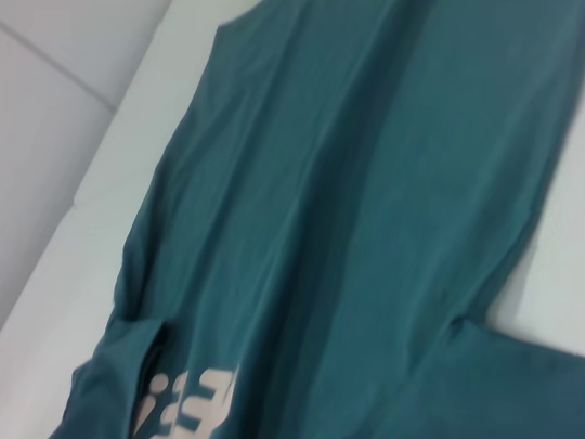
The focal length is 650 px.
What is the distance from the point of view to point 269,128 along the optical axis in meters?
0.562

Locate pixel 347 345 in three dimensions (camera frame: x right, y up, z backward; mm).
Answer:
(28, -65, -338)

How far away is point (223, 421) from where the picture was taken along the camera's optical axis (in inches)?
14.06

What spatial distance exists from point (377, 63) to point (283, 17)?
0.741 feet

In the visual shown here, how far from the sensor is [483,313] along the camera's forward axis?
28.4 centimetres

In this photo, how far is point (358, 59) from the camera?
507 mm

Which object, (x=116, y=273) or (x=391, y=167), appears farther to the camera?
(x=116, y=273)

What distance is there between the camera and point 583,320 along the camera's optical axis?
25.3 centimetres

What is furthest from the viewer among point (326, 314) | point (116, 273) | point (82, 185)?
point (82, 185)

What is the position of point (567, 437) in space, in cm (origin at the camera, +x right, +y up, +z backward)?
(9.9, -7.8, -23.5)

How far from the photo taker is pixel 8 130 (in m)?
0.951

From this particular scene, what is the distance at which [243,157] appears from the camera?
570mm

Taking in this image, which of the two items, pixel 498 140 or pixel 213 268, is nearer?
pixel 498 140

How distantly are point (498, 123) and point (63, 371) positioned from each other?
0.474m

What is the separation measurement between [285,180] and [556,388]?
282 mm

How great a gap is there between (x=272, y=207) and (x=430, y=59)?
0.498 feet

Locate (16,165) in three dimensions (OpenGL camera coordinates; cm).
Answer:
(-39.3, 7.7, -95.5)

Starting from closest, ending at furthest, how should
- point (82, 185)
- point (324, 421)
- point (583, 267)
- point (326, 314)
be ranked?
point (583, 267) → point (324, 421) → point (326, 314) → point (82, 185)

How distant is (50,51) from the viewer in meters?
0.997

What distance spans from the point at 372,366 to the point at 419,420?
4.2cm

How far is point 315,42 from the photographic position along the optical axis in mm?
584

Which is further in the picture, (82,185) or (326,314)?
(82,185)

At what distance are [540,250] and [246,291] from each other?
0.215 meters
